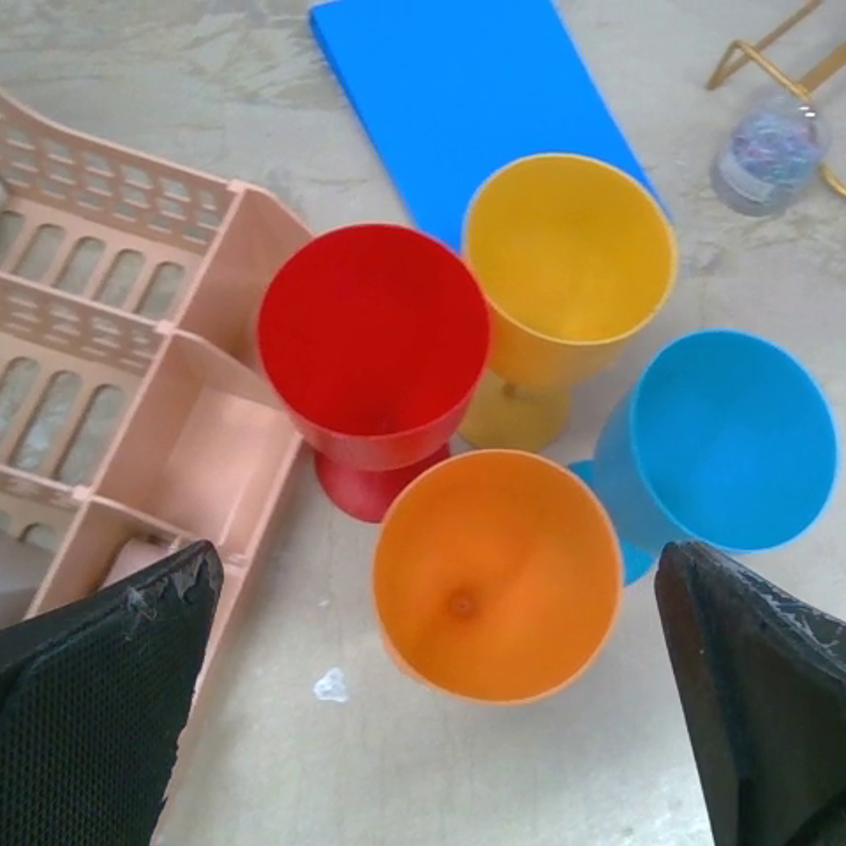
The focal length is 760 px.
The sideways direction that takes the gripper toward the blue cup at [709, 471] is right.
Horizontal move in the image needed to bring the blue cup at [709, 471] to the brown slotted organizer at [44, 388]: left.
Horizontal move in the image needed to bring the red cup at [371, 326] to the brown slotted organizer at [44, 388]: left.
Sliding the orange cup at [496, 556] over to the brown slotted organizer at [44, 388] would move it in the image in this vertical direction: up.
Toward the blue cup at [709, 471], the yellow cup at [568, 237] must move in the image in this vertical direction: down.
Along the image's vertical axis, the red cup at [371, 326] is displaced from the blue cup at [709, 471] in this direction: up.
